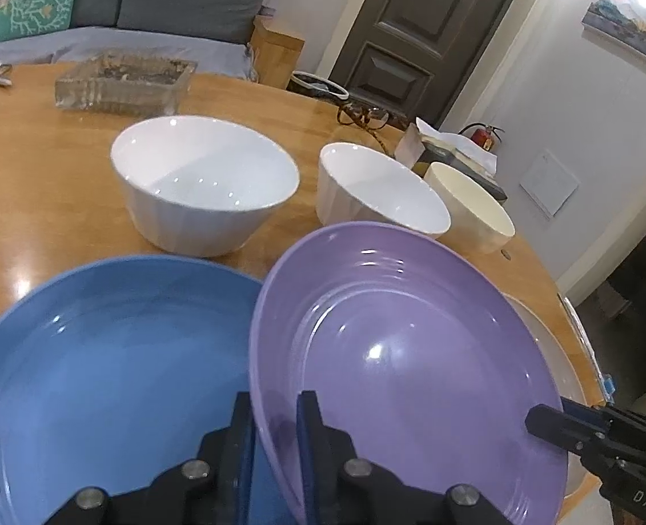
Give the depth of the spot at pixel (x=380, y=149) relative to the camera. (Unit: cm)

53.2 cm.

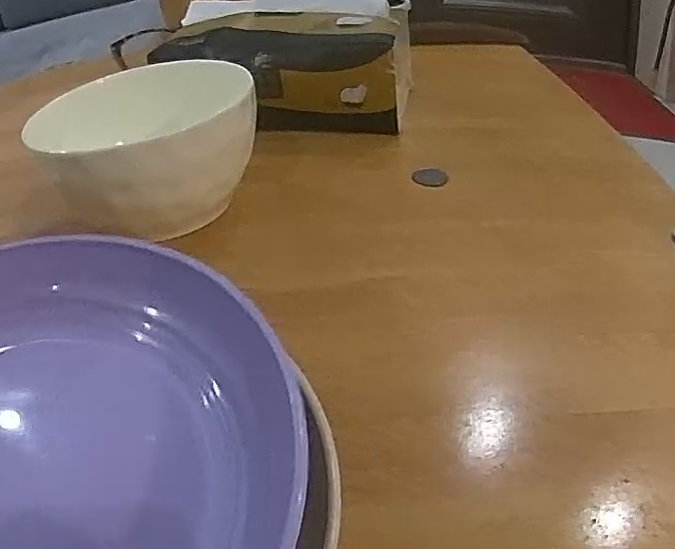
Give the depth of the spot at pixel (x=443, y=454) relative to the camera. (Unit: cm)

19.2 cm.

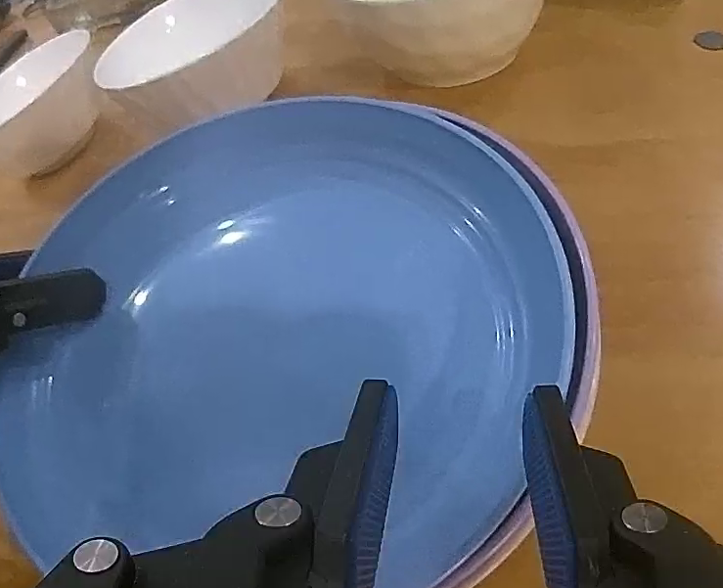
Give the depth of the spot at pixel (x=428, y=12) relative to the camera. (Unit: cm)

23.7 cm.

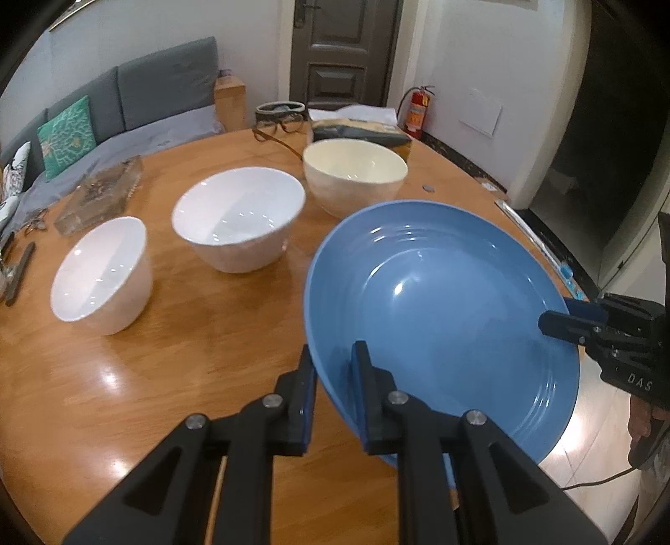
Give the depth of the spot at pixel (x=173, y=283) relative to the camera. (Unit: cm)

21.5 cm.

